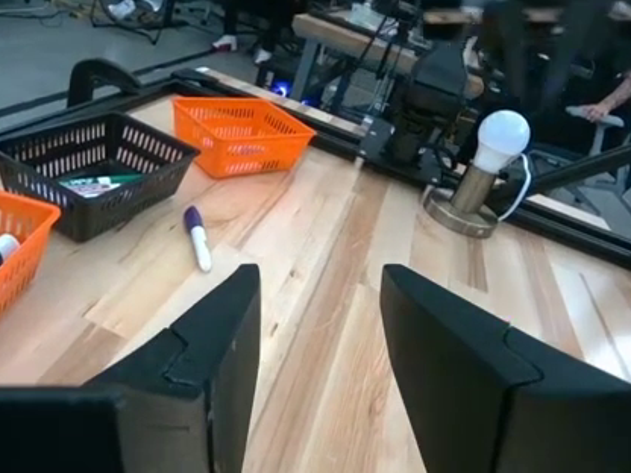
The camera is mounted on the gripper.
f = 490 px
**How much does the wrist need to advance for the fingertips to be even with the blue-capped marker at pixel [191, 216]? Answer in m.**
0.334 m

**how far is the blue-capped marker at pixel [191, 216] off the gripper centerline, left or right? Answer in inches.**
left by 3.7 in

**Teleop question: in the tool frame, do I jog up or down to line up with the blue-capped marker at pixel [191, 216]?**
down

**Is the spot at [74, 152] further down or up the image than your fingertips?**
up

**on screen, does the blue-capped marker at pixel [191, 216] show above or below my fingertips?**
above

